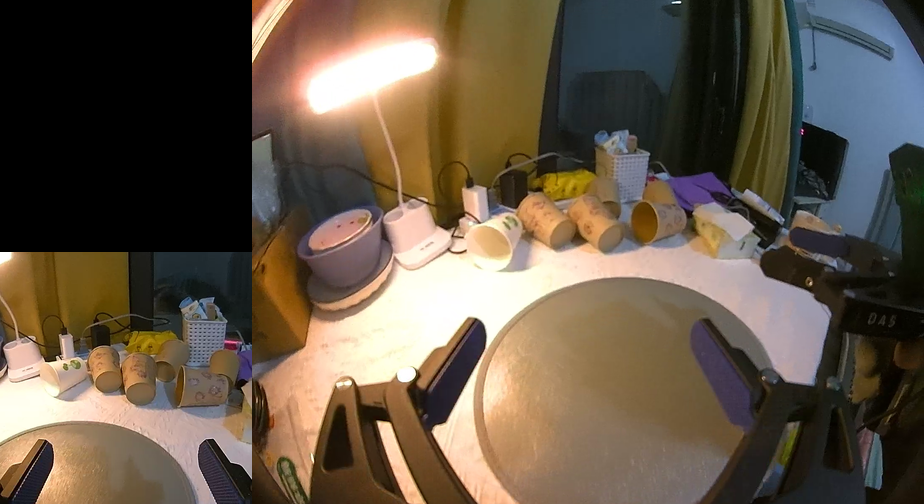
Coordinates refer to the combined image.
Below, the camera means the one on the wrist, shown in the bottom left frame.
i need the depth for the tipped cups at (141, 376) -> 38.0 centimeters.
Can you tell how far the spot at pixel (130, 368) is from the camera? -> 40.2 centimeters.
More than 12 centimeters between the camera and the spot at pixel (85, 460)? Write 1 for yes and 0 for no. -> 1
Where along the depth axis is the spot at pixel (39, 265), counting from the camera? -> 44.3 centimeters.
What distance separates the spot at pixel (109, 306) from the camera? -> 53.2 centimeters.
